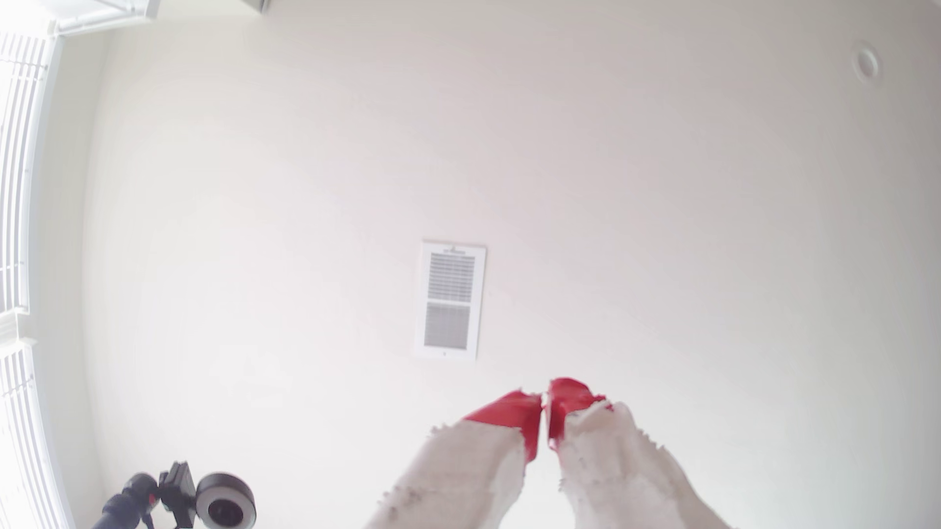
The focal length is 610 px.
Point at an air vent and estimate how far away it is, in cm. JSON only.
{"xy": [452, 263], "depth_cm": 103.7}
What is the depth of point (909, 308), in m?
1.032
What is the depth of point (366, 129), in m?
0.999
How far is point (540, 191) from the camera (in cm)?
101.2
